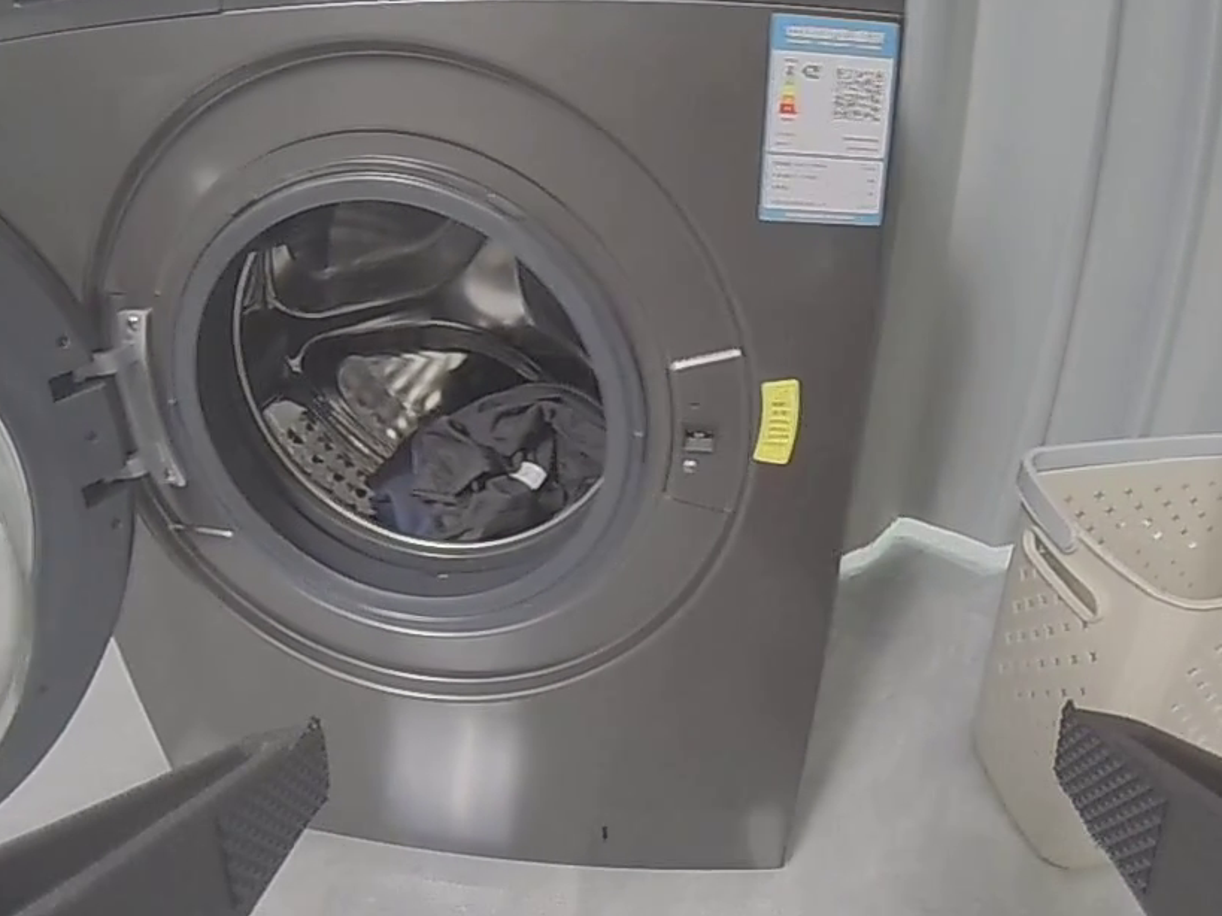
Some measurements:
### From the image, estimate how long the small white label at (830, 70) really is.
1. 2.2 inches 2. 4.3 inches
2. 4.3 inches

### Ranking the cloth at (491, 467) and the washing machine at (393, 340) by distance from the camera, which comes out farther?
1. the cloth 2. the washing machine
2. the washing machine

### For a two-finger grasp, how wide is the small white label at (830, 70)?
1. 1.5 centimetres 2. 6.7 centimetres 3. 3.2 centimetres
2. 6.7 centimetres

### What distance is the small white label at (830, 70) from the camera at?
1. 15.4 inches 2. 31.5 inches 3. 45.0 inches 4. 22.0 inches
1. 15.4 inches

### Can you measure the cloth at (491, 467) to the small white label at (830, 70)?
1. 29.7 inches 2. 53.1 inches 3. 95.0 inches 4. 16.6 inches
4. 16.6 inches

